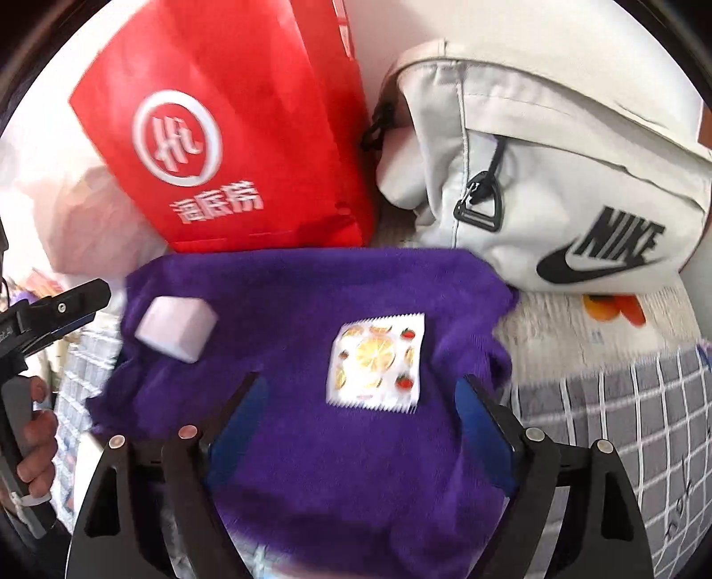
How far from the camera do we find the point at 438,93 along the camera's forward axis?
0.122 meters

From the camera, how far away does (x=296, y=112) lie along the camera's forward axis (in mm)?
126

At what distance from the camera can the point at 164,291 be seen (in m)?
0.246

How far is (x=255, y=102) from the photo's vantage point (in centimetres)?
11.9

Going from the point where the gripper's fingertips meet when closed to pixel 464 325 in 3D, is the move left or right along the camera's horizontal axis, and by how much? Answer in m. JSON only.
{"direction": "right", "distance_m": 0.062}

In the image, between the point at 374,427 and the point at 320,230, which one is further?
the point at 320,230

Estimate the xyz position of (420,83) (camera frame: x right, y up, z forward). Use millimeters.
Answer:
(34, 129, 120)

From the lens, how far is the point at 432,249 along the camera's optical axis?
19.0 centimetres

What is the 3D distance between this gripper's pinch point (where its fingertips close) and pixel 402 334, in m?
0.062

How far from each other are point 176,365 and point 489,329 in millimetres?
263

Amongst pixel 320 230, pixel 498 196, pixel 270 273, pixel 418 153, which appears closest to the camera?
pixel 498 196

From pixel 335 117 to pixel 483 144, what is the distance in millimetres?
92

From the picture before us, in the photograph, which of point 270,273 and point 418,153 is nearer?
point 418,153

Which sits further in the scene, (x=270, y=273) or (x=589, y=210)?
(x=270, y=273)

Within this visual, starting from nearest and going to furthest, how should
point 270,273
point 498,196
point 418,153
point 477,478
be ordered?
point 477,478, point 498,196, point 418,153, point 270,273

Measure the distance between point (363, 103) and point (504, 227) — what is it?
0.506ft

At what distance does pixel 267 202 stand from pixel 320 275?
0.071 m

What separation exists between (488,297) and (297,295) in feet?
0.487

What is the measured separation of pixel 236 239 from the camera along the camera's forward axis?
223 mm

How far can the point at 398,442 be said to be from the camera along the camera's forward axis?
0.153m

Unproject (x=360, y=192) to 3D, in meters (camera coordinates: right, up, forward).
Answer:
(-0.001, 0.087, 0.203)

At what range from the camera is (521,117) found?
0.356 feet

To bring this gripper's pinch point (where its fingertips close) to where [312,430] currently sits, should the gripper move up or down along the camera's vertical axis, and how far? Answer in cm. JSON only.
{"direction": "down", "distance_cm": 4.9}

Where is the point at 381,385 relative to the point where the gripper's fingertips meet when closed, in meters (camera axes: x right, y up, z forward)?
(0.011, -0.017, 0.044)

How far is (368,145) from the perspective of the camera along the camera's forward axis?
0.657 ft

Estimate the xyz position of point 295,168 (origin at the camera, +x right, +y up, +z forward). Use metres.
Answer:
(-0.043, 0.088, 0.159)

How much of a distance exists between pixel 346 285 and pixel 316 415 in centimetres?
10.1
